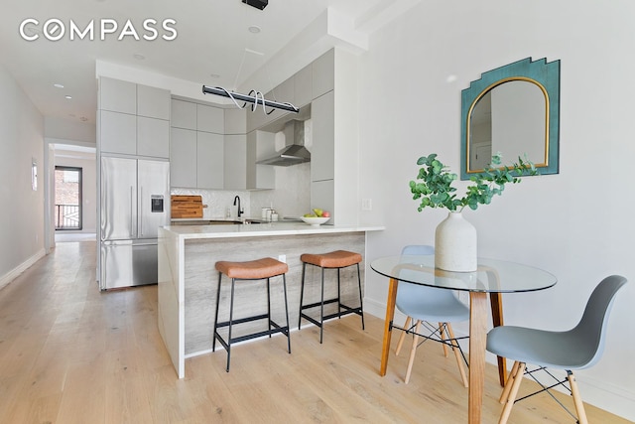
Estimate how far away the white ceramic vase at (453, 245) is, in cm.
175.0
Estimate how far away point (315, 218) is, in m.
3.18
